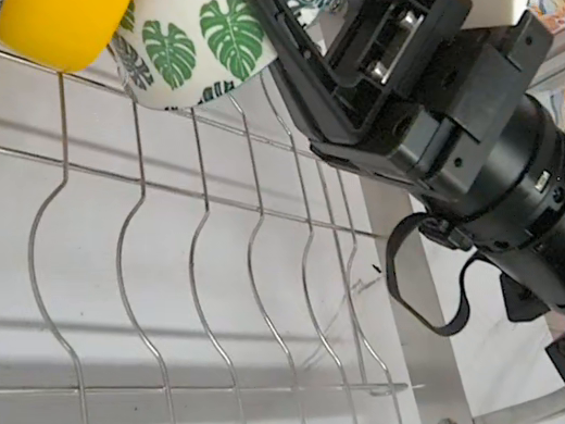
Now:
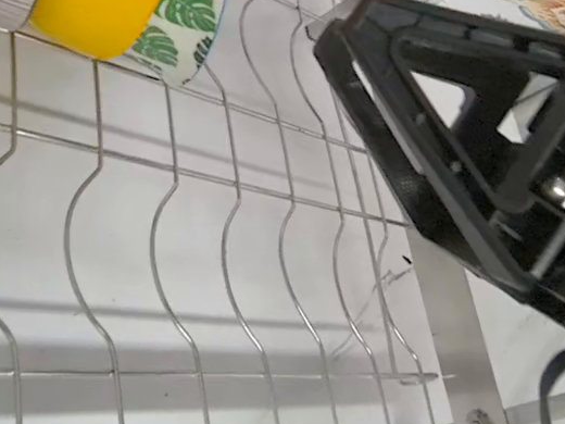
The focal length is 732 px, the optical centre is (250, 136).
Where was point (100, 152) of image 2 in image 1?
[65, 165]
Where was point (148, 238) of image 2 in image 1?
[114, 252]
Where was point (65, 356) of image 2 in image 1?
[30, 372]
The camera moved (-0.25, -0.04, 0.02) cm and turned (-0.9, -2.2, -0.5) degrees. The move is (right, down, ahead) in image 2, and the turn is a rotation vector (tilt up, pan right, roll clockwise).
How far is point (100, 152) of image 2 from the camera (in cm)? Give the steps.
Same point in image 1: (65, 165)
Lens distortion: small
Without the rotation = (65, 165) rotated by (0.9, 2.2, 0.5) degrees = (95, 152)
Parallax in x = 95 - 100 = -5 px, too small to triangulate
Depth by eye ≈ 33.4 cm
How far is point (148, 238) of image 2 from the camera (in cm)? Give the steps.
Same point in image 1: (114, 252)
Lens distortion: small, but non-square pixels can throw off triangulation
Depth by eye ≈ 33.9 cm
